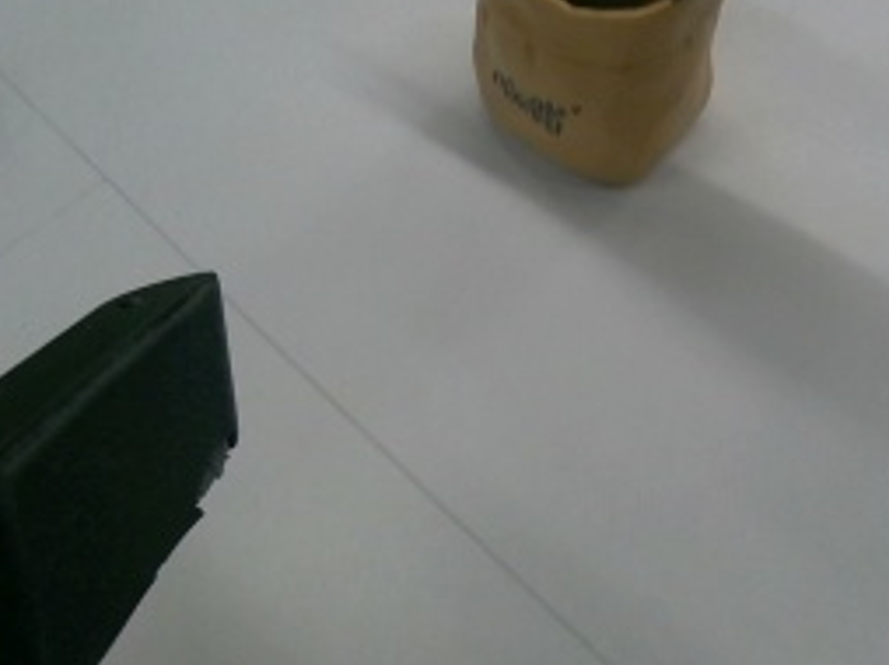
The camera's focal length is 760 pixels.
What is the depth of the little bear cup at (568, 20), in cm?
23.7
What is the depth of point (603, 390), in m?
0.232
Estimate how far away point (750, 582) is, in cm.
19.9
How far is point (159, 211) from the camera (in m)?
0.283
